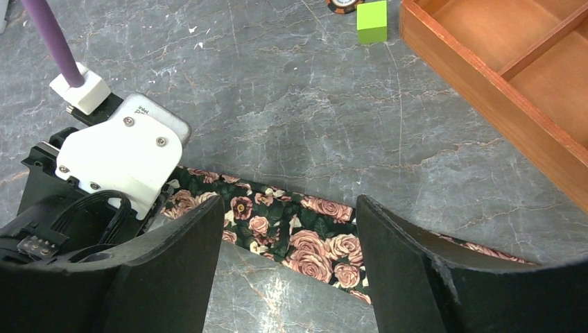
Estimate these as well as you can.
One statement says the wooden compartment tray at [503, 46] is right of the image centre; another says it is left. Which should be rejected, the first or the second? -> The second
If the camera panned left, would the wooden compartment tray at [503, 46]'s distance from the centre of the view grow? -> Yes
